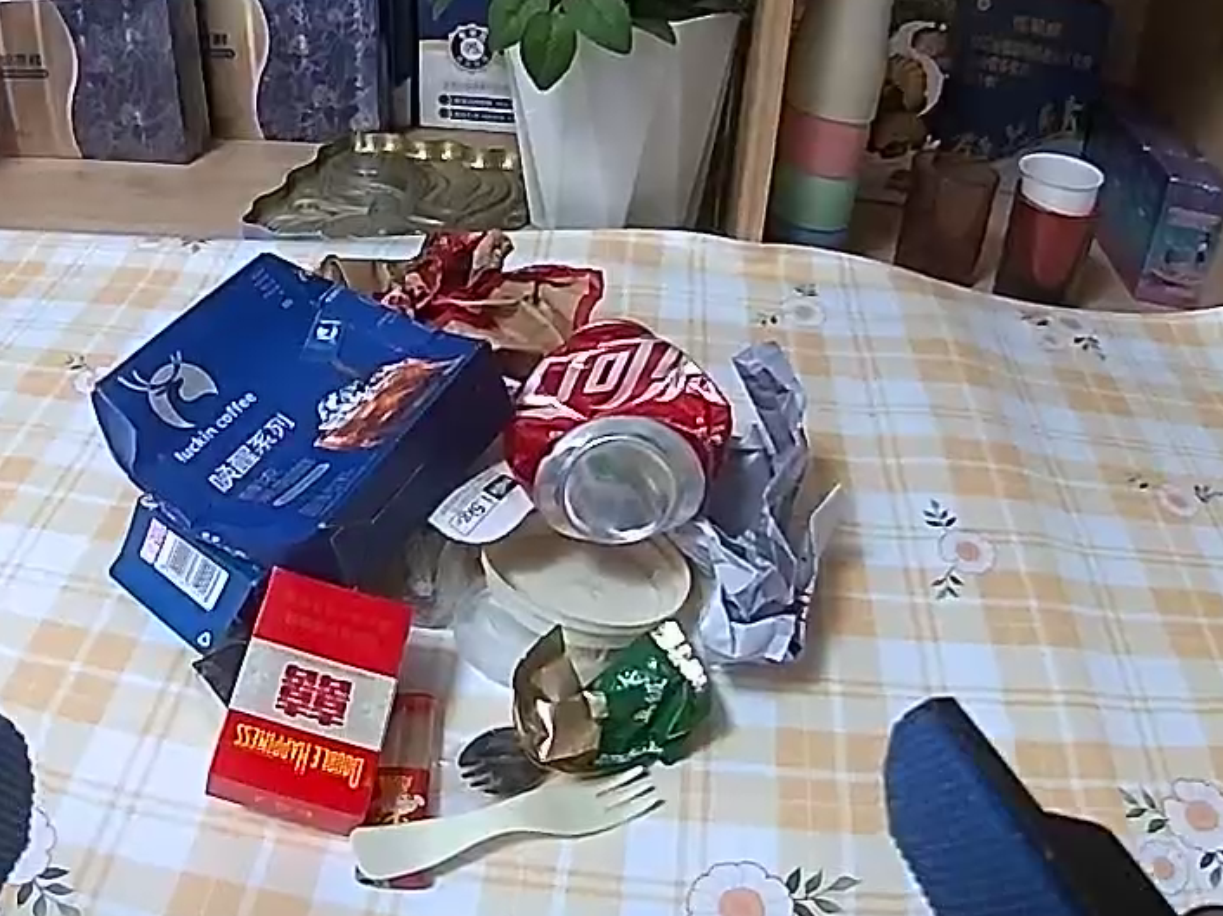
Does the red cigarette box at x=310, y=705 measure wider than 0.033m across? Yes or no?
yes
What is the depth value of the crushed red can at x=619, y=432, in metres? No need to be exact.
0.41m
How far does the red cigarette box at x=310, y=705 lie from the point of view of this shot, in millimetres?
366mm
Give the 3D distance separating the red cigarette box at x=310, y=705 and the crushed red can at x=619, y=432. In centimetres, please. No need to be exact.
16cm
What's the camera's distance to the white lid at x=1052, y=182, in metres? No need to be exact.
0.68m
